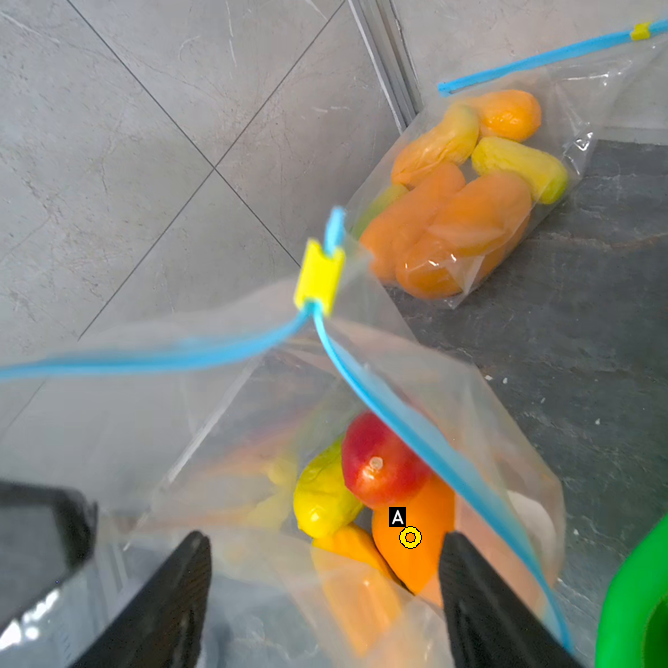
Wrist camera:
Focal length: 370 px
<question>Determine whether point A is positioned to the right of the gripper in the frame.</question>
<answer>yes</answer>
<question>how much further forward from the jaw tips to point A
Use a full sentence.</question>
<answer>The approach-axis offset between the TCP and point A is 10.9 cm.</answer>
